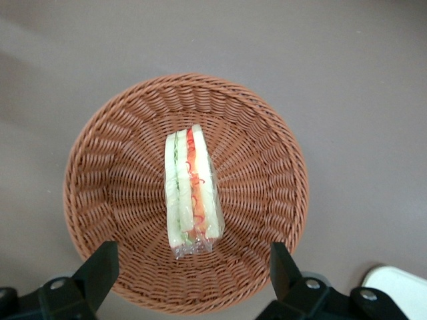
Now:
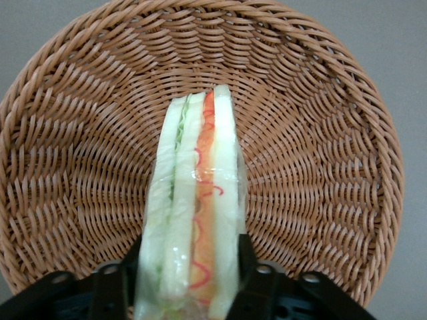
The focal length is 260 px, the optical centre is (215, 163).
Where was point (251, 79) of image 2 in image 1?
[214, 117]
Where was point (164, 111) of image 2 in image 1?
[163, 143]
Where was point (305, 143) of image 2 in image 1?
[252, 152]
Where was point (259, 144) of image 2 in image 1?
[223, 156]
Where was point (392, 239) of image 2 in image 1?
[305, 204]
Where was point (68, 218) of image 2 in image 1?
[108, 216]
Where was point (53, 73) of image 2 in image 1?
[99, 129]
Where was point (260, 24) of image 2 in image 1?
[212, 90]
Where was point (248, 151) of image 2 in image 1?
[216, 161]
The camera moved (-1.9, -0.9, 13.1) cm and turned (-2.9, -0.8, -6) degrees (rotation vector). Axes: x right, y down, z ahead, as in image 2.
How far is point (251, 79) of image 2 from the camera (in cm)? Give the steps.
Same point in image 1: (214, 117)
Lens distortion: small
With the camera's turn undone = (214, 117) rotated by (2.9, 0.8, 6) degrees = (223, 104)
Shift in x = 223 - 251 = -28 px
Pixels from centre = 223 - 215 = 8 px
Depth = (focal length * move right - pixels from centre * move ahead) / shift = (260 * (-1.9) - 8 * 13.1) / (-28) = (-494 - 104.8) / (-28) = -598.8 / (-28) = 21.4 cm
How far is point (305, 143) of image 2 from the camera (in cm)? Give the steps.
Same point in image 1: (252, 152)
Lens distortion: small
With the camera's turn undone = (252, 152) rotated by (2.9, 0.8, 6) degrees = (257, 143)
Shift in x = 257 - 305 = -48 px
Pixels from centre = 257 - 215 = 42 px
Depth = (focal length * move right - pixels from centre * move ahead) / shift = (260 * (-1.9) - 42 * 13.1) / (-48) = (-494 - 550.2) / (-48) = -1044.2 / (-48) = 21.8 cm
